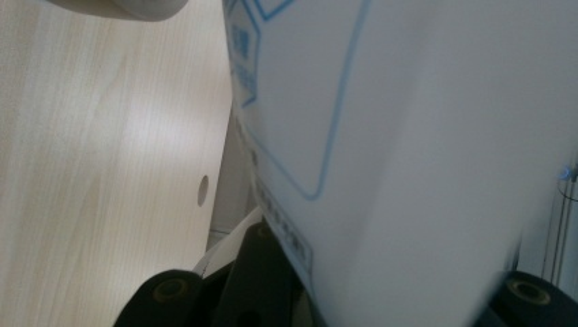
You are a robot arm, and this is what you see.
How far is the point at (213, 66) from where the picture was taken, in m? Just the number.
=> 0.41
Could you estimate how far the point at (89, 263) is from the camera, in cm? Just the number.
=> 21
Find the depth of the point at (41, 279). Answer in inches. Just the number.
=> 7
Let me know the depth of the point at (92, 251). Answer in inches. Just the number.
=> 8
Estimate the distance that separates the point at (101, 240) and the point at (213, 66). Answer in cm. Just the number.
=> 28
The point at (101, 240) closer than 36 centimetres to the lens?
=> yes
